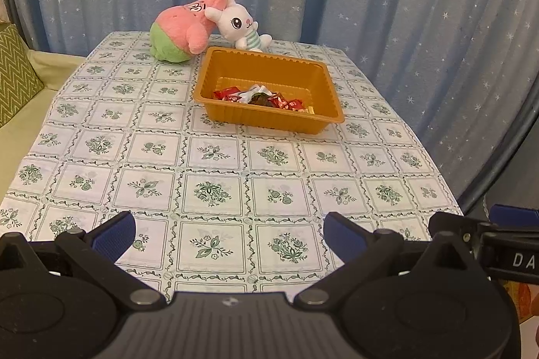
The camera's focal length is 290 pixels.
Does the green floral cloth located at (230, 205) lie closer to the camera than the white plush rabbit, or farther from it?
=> Closer
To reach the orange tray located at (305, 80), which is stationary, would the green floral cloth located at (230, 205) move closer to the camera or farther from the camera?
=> Farther
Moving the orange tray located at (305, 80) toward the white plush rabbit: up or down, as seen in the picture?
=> Up
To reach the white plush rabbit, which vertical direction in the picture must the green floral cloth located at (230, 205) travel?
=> Up
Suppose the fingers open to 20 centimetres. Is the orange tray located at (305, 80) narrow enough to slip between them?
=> No
